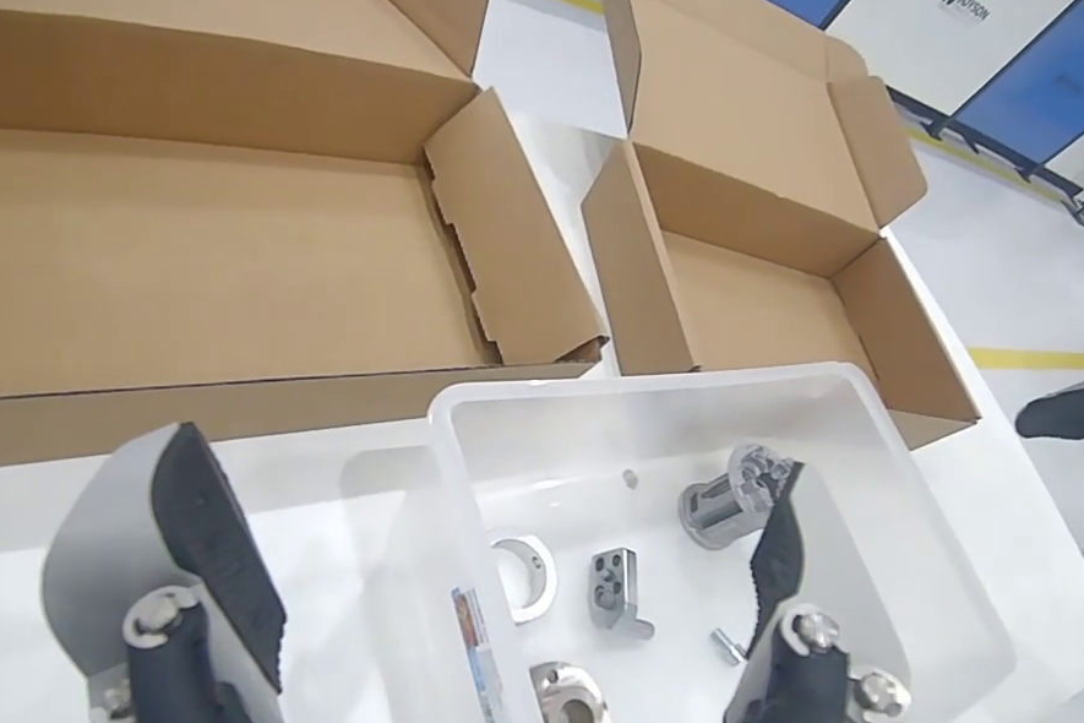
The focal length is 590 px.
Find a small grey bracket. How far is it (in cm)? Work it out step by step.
Pixel: (611, 580)
Edge pixels: (605, 552), (626, 634)
Size in the image = √((626 - 605)² + (634 - 552)²) = 85 px
Actual size ≈ 4.5 cm
Distance from the camera = focal length × actual size / size in the image = 590 × 4.5 / 85 = 31.2 cm
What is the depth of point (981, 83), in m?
3.016
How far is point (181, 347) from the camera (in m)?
0.301
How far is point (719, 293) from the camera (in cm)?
50.7
